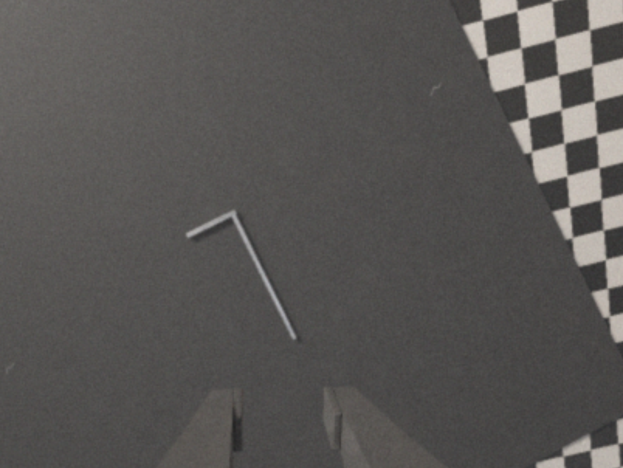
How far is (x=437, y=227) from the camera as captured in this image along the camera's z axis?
30.1cm

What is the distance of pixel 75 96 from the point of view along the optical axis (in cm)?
26.7

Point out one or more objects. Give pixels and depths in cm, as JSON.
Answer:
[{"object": "hex key", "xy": [254, 258], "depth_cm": 28.8}]

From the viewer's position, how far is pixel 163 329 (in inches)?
11.44

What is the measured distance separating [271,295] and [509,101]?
16.6 centimetres

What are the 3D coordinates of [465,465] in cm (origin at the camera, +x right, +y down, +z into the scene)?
(10.0, 15.1, 32.8)

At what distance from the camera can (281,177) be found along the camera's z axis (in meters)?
0.286

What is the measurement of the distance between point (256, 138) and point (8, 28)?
0.136 metres

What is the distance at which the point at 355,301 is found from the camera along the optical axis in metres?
0.302

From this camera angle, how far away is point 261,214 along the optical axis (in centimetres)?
28.8

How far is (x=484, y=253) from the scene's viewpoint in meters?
0.307

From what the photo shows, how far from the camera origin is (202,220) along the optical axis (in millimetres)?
284

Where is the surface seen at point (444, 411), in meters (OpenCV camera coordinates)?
(0.083, 0.112, 0.320)
